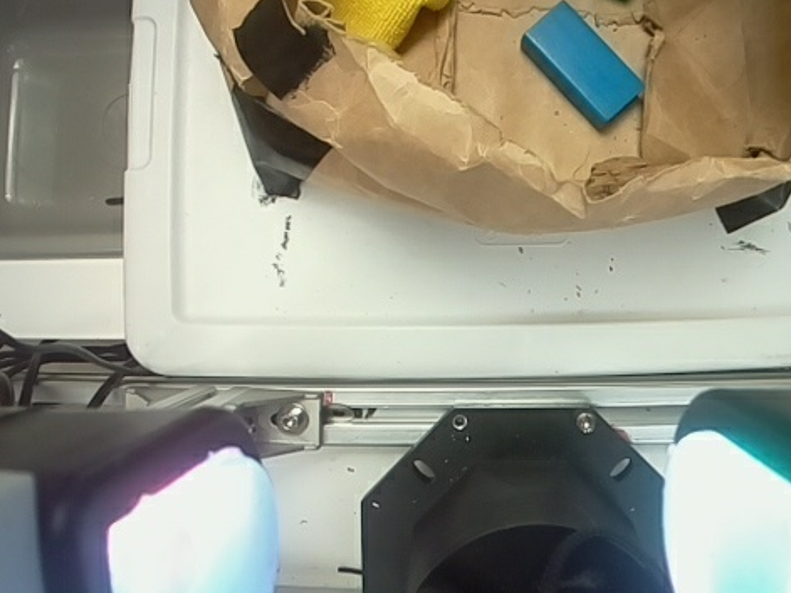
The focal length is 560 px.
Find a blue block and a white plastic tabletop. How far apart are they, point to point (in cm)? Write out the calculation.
Blue block: pixel (585, 62), depth ~ 27.4 cm
White plastic tabletop: pixel (526, 291), depth ~ 27.8 cm
Gap in the image plane ~ 11.8 cm
Depth gap = 27.8 - 27.4 = 0.4 cm
Total distance = sqrt(gap in the image plane**2 + depth gap**2) = sqrt(11.8**2 + 0.4**2) = 11.8 cm
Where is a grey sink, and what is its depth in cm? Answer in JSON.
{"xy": [22, 138], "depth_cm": 34.2}
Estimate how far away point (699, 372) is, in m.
0.27
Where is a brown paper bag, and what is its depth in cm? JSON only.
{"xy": [492, 157], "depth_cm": 15.4}
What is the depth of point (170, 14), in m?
0.29
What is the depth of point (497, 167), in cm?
15.4
